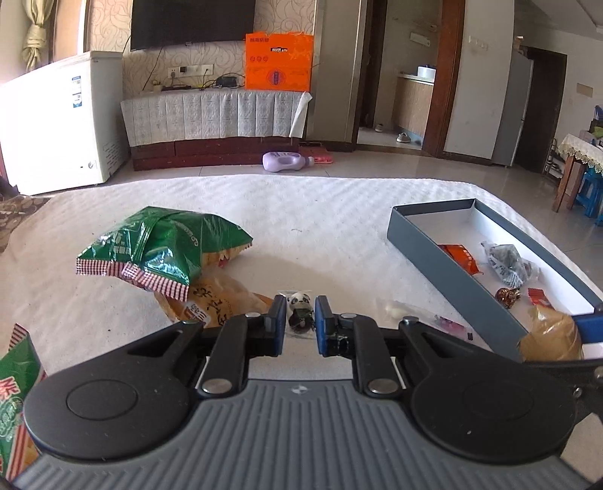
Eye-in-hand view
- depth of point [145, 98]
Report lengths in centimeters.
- roughly 140 centimeters
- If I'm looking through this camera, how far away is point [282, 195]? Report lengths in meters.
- roughly 0.40 meters
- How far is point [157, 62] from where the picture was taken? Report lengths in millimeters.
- roughly 1595 millimeters
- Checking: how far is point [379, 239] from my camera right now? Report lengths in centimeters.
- roughly 33 centimeters
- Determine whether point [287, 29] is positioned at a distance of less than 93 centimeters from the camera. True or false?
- false
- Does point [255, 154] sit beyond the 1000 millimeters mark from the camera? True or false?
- true
